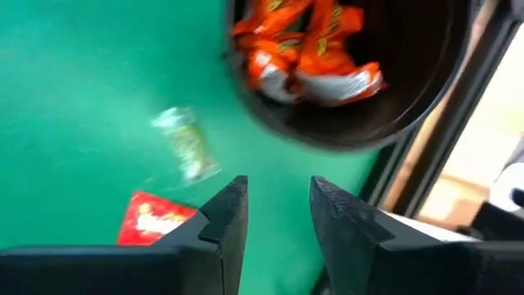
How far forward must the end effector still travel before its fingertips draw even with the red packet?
5.0 inches
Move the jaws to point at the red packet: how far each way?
Left: 4.5 inches, then down: 4.0 inches
